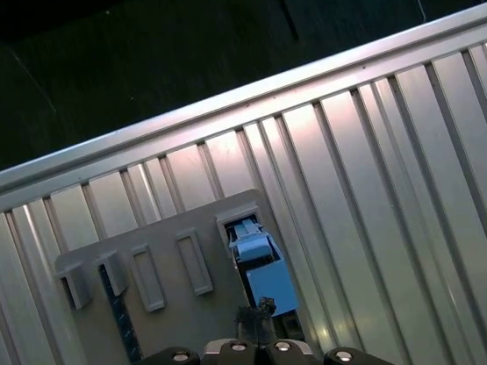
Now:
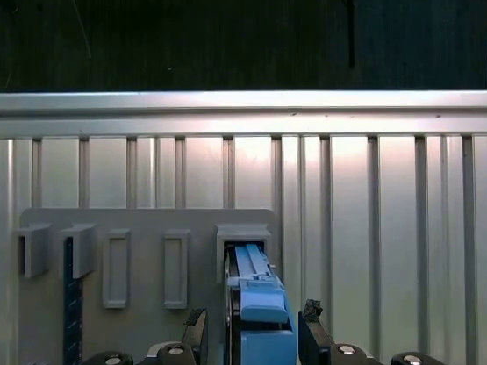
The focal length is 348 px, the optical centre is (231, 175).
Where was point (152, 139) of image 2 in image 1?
[139, 165]
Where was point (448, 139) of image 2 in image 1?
[377, 83]
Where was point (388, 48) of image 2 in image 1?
[323, 12]
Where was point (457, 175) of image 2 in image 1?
[393, 109]
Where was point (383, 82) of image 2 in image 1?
[329, 43]
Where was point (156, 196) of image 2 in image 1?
[159, 210]
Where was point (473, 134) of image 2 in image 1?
[395, 73]
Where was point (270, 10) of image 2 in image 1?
[205, 14]
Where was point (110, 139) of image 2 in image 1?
[105, 176]
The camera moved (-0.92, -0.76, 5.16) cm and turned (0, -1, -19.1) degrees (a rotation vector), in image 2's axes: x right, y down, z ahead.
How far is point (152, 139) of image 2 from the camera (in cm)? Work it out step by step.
Same point in image 1: (139, 165)
Lens distortion: small
With the camera's turn undone = (139, 165) rotated by (0, 1, 19.1) degrees = (154, 137)
Parallax in x = 154 - 152 = 2 px, too small to triangulate
Depth by eye ~ 28.6 cm
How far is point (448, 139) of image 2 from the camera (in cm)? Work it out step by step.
Same point in image 1: (377, 83)
Lens distortion: small
With the camera's turn undone = (377, 83) rotated by (0, 1, 19.1) degrees = (406, 137)
Parallax in x = 406 - 448 = -42 px
Pixels from centre = 406 - 231 = 175 px
Depth = (focal length * move right - pixels from centre * move ahead) / parallax = (348 * (-0.92) - 175 * 5.16) / (-42) = (-320.16 - 903) / (-42) = -1223.16 / (-42) = 29.1 cm
